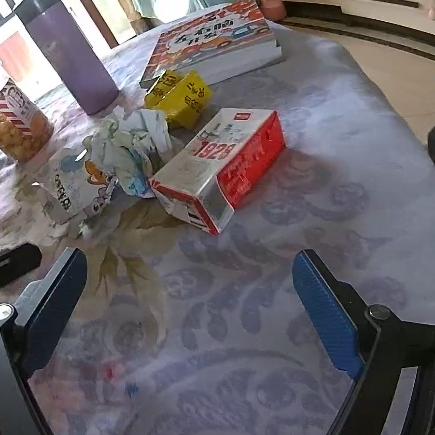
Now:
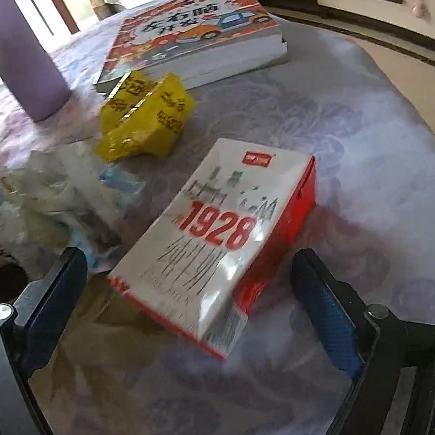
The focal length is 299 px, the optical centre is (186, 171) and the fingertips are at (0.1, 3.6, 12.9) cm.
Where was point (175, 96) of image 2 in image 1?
[196, 86]
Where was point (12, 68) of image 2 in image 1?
[71, 72]
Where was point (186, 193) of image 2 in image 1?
[199, 137]
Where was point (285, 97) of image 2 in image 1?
[276, 85]
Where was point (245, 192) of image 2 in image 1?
[233, 133]
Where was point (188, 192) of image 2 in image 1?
[200, 137]
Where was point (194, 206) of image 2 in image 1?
[203, 144]
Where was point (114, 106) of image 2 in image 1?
[154, 93]
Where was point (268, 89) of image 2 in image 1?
[264, 81]
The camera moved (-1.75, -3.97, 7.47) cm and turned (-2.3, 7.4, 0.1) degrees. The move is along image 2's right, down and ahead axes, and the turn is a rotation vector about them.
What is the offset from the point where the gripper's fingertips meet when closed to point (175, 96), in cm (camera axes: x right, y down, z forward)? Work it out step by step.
Same point in image 1: (196, 86)
Lens distortion: small
With the camera's turn undone = (196, 86) rotated by (2.3, -7.4, -0.1) degrees = (157, 72)
Parallax in y = 72 - 96 = -24 px
Pixels from centre = 72 - 171 = -99 px
Depth = (focal length · move down - pixels from centre · move ahead) / parallax = (299 · (-3.97) - (-99) · 7.47) / (-24) = (-1187.03 - (-739.53)) / (-24) = -447.5 / (-24) = 18.6 cm
Right of the camera = (x - centre x) · depth / focal length = (175 - 186) · 18.6 / 299 = -0.7 cm
Down from the camera = (y - centre y) · depth / focal length = (96 - 171) · 18.6 / 299 = -4.7 cm
From the fingertips = (right, down, depth) - fingertips = (-0.7, -4.7, 18.6) - (0.1, 3.6, 12.9) = (-0.8, -8.3, 5.7) cm
Between the fingers? no
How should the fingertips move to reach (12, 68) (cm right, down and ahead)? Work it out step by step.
Same point in image 1: (71, 72)
Lens distortion: too large to triangulate
Depth ≈ 25.9 cm
Right of the camera ≈ -18.2 cm
Down from the camera ≈ -10.7 cm
From the fingertips = (right, down, depth) - fingertips = (-18.2, -10.7, 25.9) - (0.1, 3.6, 12.9) = (-18.3, -14.3, 13.0) cm
Between the fingers? no
